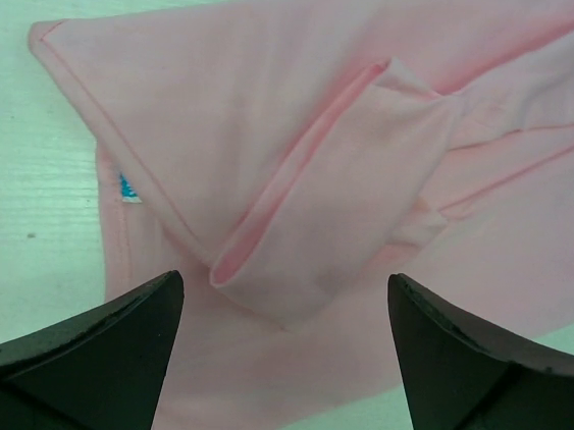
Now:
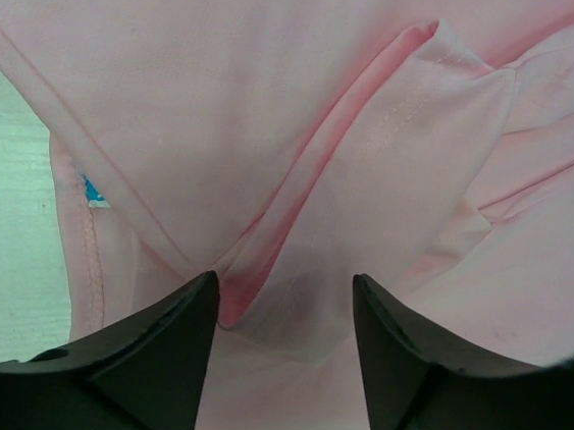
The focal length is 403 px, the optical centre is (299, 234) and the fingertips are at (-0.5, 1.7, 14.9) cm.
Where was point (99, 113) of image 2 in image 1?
[136, 128]
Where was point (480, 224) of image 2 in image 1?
[437, 220]
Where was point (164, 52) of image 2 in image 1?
[185, 83]
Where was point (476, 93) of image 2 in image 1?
[426, 113]
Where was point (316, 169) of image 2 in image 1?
[297, 169]
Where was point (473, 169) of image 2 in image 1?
[425, 173]
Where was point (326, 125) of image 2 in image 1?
[308, 138]
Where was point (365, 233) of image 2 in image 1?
[339, 223]
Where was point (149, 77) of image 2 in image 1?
[173, 102]
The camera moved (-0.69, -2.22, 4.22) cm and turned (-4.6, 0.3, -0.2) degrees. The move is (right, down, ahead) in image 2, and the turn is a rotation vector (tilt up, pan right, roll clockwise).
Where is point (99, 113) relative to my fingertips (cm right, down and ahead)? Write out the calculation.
Match in image 1: (136, 128)
Lens distortion: small
Without the rotation = (136, 128) rotated by (4.6, -0.3, 0.2) degrees = (130, 92)
Parallax in x = 130 - 99 = 31 px
Pixels from centre = 130 - 299 = -169 px
Depth = (focal length * move right - pixels from centre * move ahead) / parallax = (403 * (-0.69) - (-169) * 4.22) / 31 = (-278.07 - (-713.18)) / 31 = 435.11 / 31 = 14.0 cm
Right of the camera = (x - centre x) * depth / focal length = (99 - 299) * 14.0 / 403 = -6.9 cm
Down from the camera = (y - centre y) * depth / focal length = (113 - 234) * 14.0 / 403 = -4.2 cm
Offset = (right, down, depth) - fingertips = (-6.9, -4.2, 14.0) - (-0.5, 1.7, 14.9) = (-6.4, -5.9, -0.9) cm
Between the fingers? no
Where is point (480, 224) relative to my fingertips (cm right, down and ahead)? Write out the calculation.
Match in image 1: (437, 220)
Lens distortion: small
Without the rotation = (437, 220) rotated by (4.6, -0.3, 0.2) degrees = (436, 188)
Parallax in x = 436 - 480 = -44 px
Pixels from centre = 436 - 299 = 137 px
Depth = (focal length * move right - pixels from centre * move ahead) / parallax = (403 * (-0.69) - 137 * 4.22) / (-44) = (-278.07 - 578.14) / (-44) = -856.21 / (-44) = 19.5 cm
Right of the camera = (x - centre x) * depth / focal length = (480 - 299) * 19.5 / 403 = 8.8 cm
Down from the camera = (y - centre y) * depth / focal length = (224 - 234) * 19.5 / 403 = -0.5 cm
Offset = (right, down, depth) - fingertips = (8.8, -0.5, 19.5) - (-0.5, 1.7, 14.9) = (9.3, -2.2, 4.6) cm
Between the fingers? no
